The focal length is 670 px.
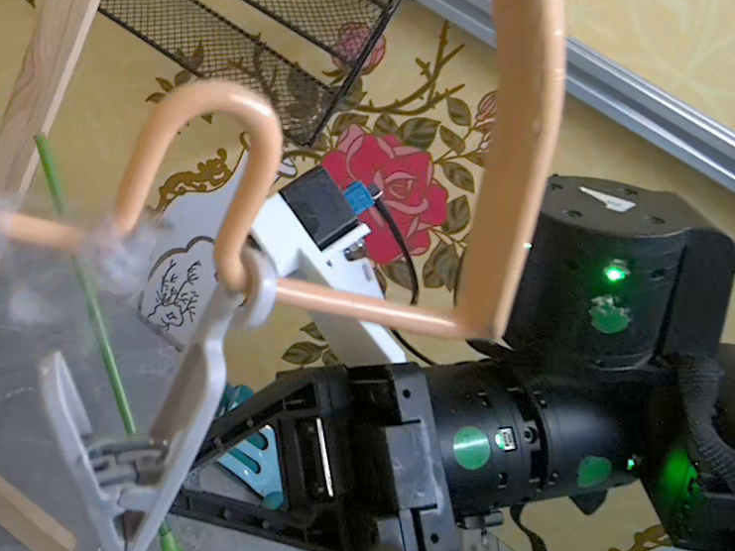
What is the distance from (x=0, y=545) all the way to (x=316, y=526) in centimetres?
27.0

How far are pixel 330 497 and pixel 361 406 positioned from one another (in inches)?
1.33

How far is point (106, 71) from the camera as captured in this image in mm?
646

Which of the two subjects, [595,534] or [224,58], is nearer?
[224,58]

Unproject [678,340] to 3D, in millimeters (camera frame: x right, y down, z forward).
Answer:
(104, 20, 293)

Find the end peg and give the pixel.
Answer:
(154, 438)

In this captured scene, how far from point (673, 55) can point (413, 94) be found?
0.192 meters

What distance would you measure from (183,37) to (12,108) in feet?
1.140

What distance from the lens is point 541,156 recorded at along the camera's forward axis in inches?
4.52

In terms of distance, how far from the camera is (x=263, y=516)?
25.4 cm

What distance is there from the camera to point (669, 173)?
64.3 centimetres

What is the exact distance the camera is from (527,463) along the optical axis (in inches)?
11.35

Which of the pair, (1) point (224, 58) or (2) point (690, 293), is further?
(1) point (224, 58)

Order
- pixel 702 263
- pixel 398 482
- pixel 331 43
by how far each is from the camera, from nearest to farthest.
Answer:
pixel 398 482 < pixel 702 263 < pixel 331 43

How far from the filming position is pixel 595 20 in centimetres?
60.6

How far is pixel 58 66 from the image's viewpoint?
0.295 metres

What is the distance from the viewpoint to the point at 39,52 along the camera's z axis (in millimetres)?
291

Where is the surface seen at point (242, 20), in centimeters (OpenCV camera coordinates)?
(-11.7, -22.8, 61.3)
